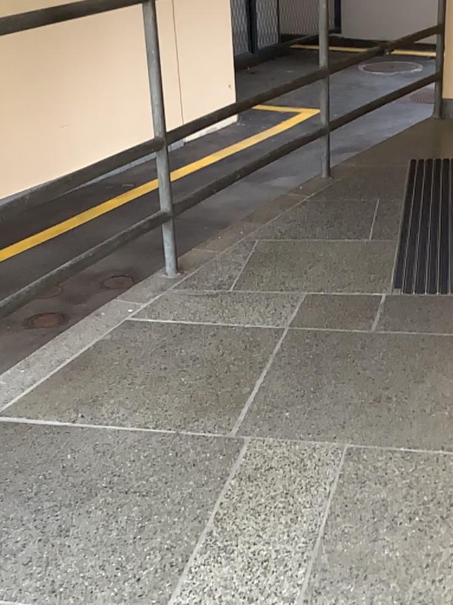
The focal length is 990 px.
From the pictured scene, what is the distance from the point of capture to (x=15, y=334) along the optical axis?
8.82 ft

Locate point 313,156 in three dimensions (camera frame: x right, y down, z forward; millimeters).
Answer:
(401, -671, 4616)

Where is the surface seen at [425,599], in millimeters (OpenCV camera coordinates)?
(368, 549, 1789)

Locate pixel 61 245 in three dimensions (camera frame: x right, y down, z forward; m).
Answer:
(-0.47, -0.16, 2.88)

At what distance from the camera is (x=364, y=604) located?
1.79 m

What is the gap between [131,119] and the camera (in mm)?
3182

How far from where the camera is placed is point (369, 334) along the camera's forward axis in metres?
2.94

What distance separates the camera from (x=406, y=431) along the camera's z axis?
7.77ft

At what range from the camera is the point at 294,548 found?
1.97 metres

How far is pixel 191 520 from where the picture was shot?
82.1 inches

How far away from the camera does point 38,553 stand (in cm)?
201

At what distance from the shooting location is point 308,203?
4.18 m

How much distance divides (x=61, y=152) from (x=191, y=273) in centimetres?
80
